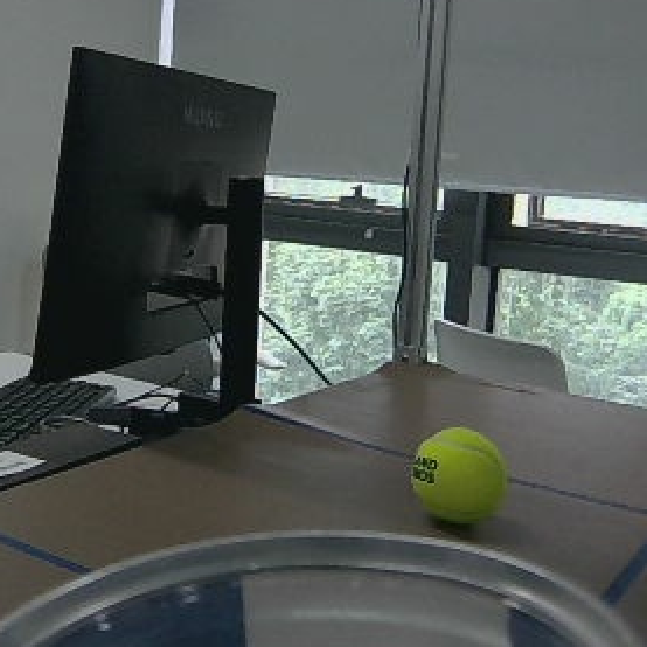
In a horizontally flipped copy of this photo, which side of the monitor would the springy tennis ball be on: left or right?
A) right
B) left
B)
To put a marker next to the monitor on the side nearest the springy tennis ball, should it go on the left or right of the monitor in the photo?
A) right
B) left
A)
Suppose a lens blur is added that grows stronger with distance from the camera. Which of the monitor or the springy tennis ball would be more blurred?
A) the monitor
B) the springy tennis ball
A)
